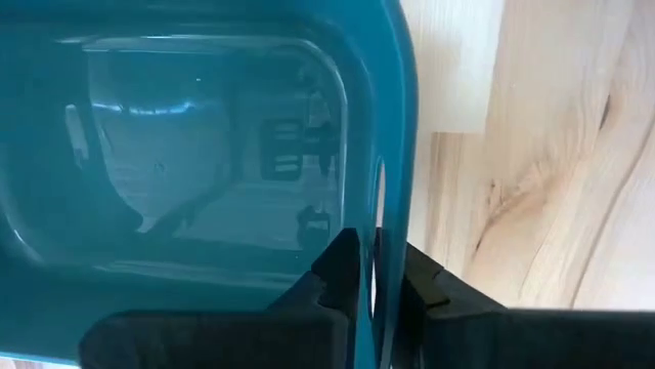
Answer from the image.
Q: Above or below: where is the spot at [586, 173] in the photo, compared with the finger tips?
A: Above.
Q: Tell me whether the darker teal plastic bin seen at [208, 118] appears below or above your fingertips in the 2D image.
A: Above.
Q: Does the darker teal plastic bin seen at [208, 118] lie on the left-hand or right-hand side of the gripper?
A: Left.
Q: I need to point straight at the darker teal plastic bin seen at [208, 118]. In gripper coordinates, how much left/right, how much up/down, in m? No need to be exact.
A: Left by 0.07 metres; up by 0.03 metres.
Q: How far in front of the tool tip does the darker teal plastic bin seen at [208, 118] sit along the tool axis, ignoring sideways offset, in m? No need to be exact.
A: 0.06 metres.
